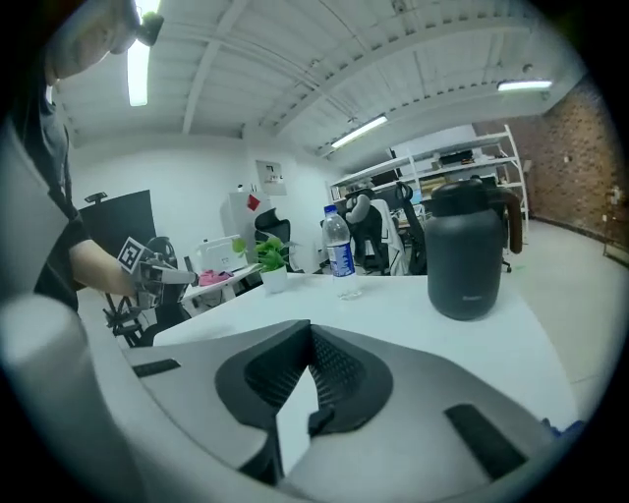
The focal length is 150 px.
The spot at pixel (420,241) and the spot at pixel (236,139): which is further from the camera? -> the spot at pixel (236,139)
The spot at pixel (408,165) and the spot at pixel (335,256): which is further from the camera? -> the spot at pixel (408,165)
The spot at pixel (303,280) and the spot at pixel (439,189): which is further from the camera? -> the spot at pixel (303,280)
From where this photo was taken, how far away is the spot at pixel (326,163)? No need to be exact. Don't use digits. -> three hundred fifty-one centimetres
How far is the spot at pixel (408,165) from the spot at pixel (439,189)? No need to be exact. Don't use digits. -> three hundred sixty-five centimetres
